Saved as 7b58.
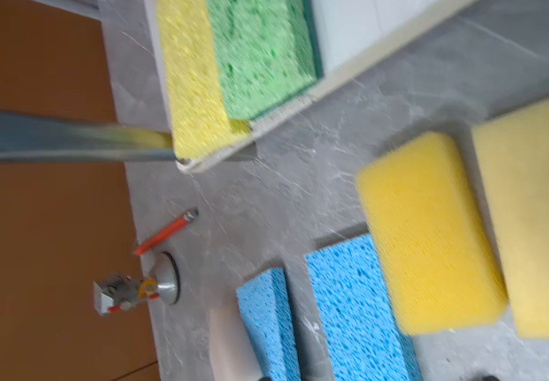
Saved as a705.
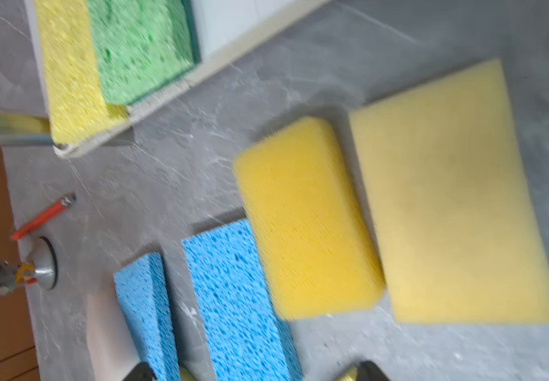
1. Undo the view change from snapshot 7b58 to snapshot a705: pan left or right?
left
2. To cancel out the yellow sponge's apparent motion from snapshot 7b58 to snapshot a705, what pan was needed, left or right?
left
